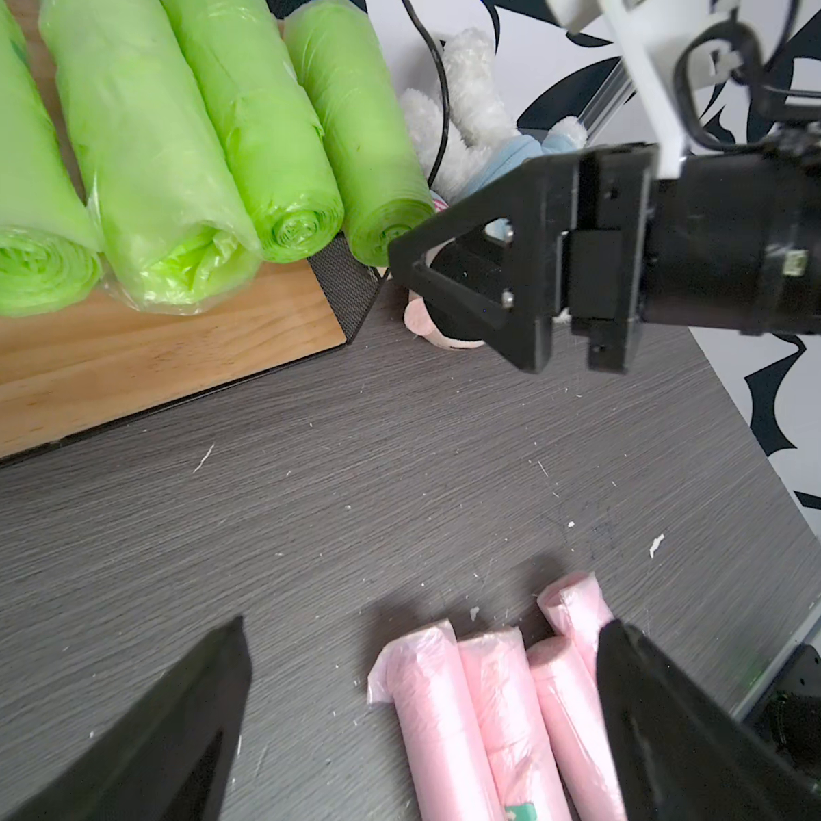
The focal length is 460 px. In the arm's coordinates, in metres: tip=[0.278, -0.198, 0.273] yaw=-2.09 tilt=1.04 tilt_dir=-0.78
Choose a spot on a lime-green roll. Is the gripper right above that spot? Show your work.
Lime-green roll: pixel (258, 107)
Going straight down, the gripper lands at: (259, 666)
Gap right in the image ≈ -0.059 m
Gap up in the image ≈ 0.198 m
Image right, in the arm's axes = (cos(yaw), sin(yaw)) = (cos(-2.09), sin(-2.09)) = (-0.496, -0.868)
Image up, in the arm's axes = (-sin(yaw), cos(yaw)) = (0.868, -0.496)
Move = gap right × image right + gap up × image up = -0.059 × (-0.496, -0.868) + 0.198 × (0.868, -0.496) = (0.201, -0.047) m
Target = tip + move = (0.278, -0.198) + (0.201, -0.047) = (0.479, -0.245) m
Distance to move = √(0.201² + (-0.047)²) = 0.206 m
Lined up (within 0.02 m)? 0.206 ≥ 0.02, so no
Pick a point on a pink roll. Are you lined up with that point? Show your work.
Pink roll: pixel (500, 682)
Going straight down, the gripper lands at: (259, 666)
Gap right in the image ≈ 0.156 m
Gap up in the image ≈ -0.010 m
Image right, in the arm's axes = (cos(yaw), sin(yaw)) = (cos(-2.09), sin(-2.09)) = (-0.496, -0.868)
Image up, in the arm's axes = (-sin(yaw), cos(yaw)) = (0.868, -0.496)
Move = gap right × image right + gap up × image up = 0.156 × (-0.496, -0.868) + (-0.010) × (0.868, -0.496) = (-0.086, -0.130) m
Target = tip + move = (0.278, -0.198) + (-0.086, -0.130) = (0.192, -0.328) m
Distance to move = √((-0.086)² + (-0.130)²) = 0.156 m
Lined up (within 0.02 m)? 0.156 ≥ 0.02, so no
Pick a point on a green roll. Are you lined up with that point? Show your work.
Green roll: pixel (3, 235)
Going straight down, the gripper lands at: (259, 666)
Gap right in the image ≈ -0.120 m
Gap up in the image ≈ 0.108 m
Image right, in the arm's axes = (cos(yaw), sin(yaw)) = (cos(-2.09), sin(-2.09)) = (-0.496, -0.868)
Image up, in the arm's axes = (-sin(yaw), cos(yaw)) = (0.868, -0.496)
Move = gap right × image right + gap up × image up = -0.120 × (-0.496, -0.868) + 0.108 × (0.868, -0.496) = (0.153, 0.051) m
Target = tip + move = (0.278, -0.198) + (0.153, 0.051) = (0.431, -0.147) m
Distance to move = √(0.153² + 0.051²) = 0.161 m
Lined up (within 0.02 m)? 0.161 ≥ 0.02, so no
